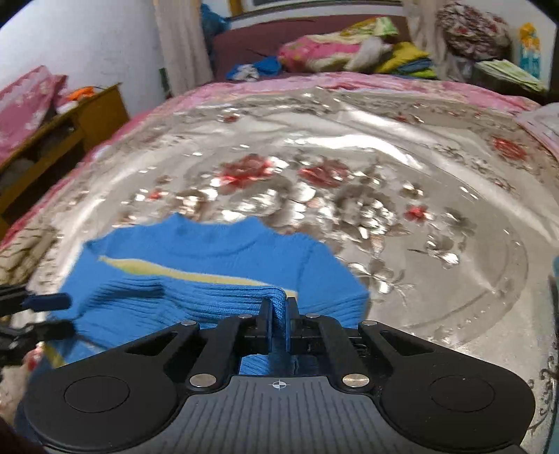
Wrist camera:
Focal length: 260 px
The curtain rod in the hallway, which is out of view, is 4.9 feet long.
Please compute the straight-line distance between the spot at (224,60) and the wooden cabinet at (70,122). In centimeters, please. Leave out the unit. 141.1
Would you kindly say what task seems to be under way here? It looks like a garment is being folded or handled on the bed.
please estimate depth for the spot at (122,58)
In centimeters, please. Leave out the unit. 147.3
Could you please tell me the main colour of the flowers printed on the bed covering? The printed flowers are mainly red.
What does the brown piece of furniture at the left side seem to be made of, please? It looks like wood.
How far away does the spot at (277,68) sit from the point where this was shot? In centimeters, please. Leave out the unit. 146.9
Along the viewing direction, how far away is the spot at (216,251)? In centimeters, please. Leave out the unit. 27.8
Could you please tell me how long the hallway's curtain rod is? 4.9 feet
